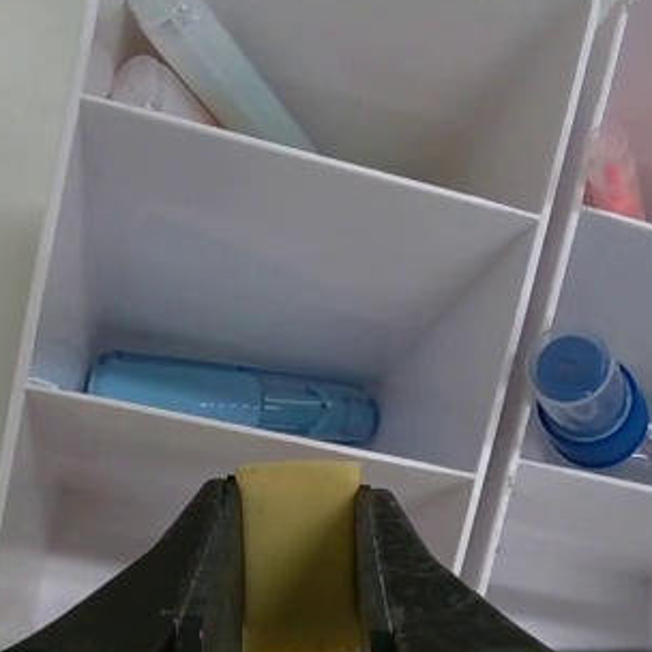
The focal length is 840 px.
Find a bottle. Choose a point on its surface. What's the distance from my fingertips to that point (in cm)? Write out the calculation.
Where the fingertips would meet: at (309, 502), depth: about 14.9 cm
Bottle: at (610, 430), depth: about 17.7 cm
Forward = object depth - fingertip depth = 17.7 - 14.9 = 2.8 cm
Right of the fingertips: about 6.2 cm
Down from the fingertips: about -1.2 cm
Distance = sqrt(forward^2 + right^2 + down^2) = sqrt(2.8^2 + 6.2^2 + (-1.2)^2) = 6.9 cm
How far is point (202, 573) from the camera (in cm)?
10.1
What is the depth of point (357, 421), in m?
0.252
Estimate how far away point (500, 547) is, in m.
0.259
